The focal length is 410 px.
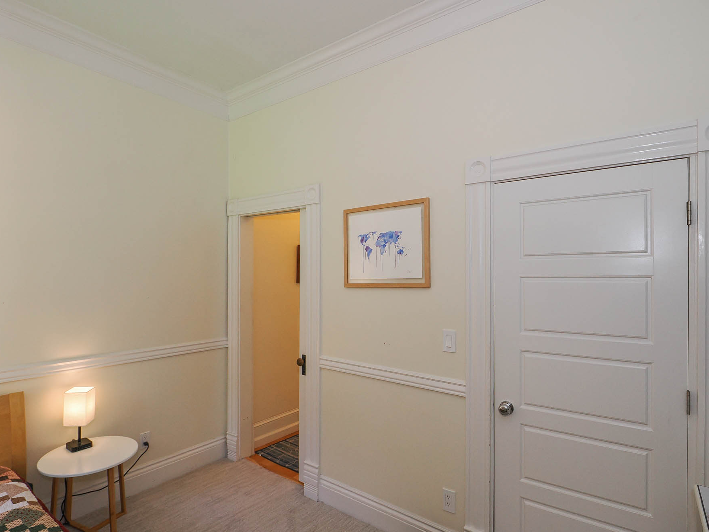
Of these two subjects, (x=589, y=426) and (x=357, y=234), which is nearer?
(x=589, y=426)

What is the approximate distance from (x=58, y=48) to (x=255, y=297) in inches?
86.6

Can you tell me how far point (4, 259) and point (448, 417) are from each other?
262cm

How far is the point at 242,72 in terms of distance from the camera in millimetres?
3051

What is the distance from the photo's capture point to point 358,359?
8.52 feet

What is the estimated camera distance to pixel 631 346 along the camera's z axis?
1.70m

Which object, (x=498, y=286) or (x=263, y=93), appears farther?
(x=263, y=93)

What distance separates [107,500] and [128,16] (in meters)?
3.04

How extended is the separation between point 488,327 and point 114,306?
2.41 m

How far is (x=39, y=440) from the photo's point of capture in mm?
2394

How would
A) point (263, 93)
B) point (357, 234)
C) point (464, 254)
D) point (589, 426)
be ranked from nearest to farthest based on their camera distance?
point (589, 426) → point (464, 254) → point (357, 234) → point (263, 93)

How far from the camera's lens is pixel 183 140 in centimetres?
318

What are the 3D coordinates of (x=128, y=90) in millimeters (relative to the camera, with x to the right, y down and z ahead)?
(-1583, -1230, 2874)

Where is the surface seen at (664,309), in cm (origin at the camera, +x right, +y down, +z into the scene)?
(124, 18, 164)

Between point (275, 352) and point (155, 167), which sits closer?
point (155, 167)

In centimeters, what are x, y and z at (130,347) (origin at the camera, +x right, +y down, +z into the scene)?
(-157, 57, 284)

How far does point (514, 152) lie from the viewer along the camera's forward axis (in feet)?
6.57

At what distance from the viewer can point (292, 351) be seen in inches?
160

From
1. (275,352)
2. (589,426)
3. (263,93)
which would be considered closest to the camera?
(589,426)

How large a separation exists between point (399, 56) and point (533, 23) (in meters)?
0.75

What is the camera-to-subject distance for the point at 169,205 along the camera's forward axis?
308 centimetres

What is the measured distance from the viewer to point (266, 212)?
3.18 m

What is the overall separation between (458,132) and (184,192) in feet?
6.95
